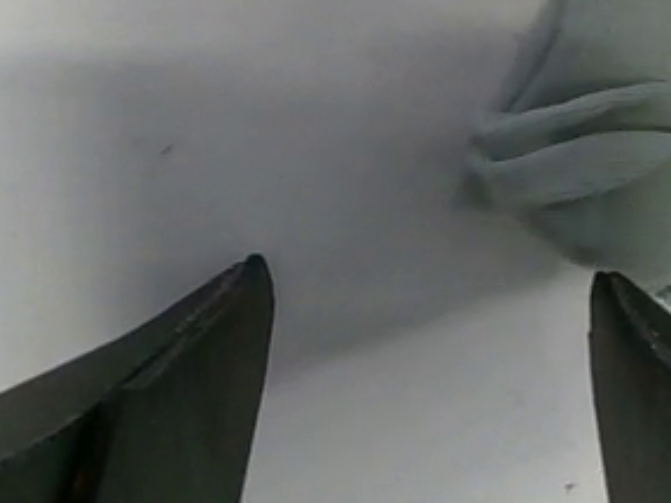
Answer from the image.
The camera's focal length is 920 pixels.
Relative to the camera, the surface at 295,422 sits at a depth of 17 centimetres.
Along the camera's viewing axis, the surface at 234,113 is 14 centimetres out.
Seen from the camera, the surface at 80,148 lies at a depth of 14 centimetres.
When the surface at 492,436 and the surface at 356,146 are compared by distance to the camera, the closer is the surface at 356,146.
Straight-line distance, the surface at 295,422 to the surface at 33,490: 10 centimetres.
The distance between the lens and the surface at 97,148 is 14 centimetres.
